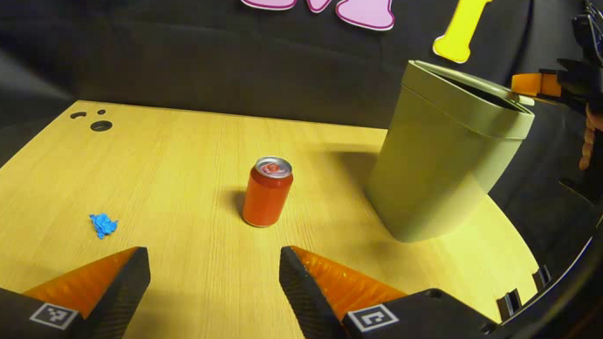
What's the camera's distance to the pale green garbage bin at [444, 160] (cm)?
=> Its depth is about 35.6 cm.
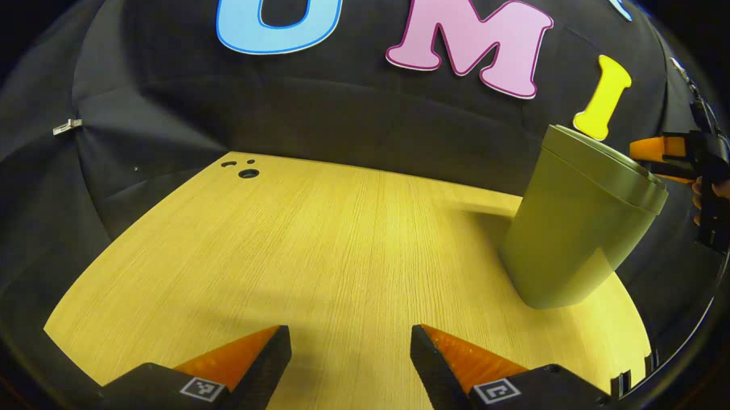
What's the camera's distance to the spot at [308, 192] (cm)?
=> Its depth is about 56.4 cm.
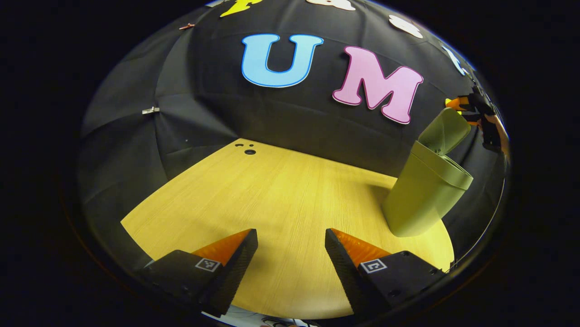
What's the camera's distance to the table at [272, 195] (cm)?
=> Its depth is about 42.7 cm.
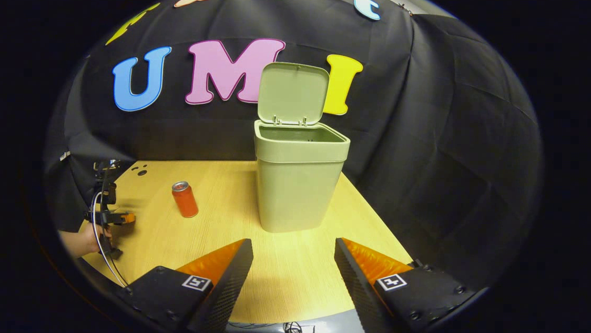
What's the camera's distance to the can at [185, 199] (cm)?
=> Its depth is about 40.5 cm.
